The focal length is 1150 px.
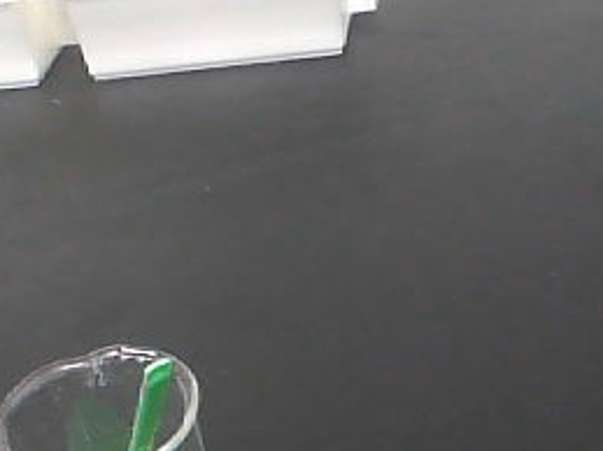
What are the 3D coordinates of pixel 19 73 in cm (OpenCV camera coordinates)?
(-14.3, -7.7, 58.0)

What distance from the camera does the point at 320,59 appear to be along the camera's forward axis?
0.556 meters

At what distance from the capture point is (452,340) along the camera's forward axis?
0.364 metres

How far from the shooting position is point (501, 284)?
387 mm

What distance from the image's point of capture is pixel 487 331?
36.7 centimetres

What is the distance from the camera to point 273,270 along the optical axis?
41.2 cm

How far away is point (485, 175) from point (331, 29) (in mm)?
136

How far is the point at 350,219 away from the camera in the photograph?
1.426 ft

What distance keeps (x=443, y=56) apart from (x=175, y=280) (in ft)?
0.628

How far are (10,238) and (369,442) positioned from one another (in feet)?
0.655

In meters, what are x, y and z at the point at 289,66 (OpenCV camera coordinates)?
(-0.006, -0.075, 0.554)

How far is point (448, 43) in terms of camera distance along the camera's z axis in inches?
21.69

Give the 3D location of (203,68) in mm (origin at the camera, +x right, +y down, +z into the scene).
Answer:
(-48, -76, 566)

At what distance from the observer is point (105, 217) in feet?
1.522

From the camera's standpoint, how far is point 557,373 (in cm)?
34.5

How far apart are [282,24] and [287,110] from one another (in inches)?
2.05

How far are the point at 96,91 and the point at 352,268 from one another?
8.50 inches
